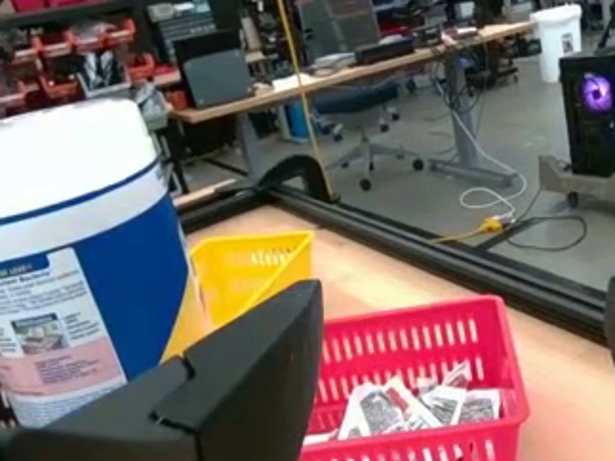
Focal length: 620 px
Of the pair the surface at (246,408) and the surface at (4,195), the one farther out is the surface at (4,195).
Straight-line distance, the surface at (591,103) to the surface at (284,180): 203 cm.
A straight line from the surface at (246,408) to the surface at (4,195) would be 25 cm long.
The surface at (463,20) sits 309 cm from the camera.
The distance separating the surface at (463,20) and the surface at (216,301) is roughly 291 cm.
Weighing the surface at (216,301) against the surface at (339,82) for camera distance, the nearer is the surface at (216,301).
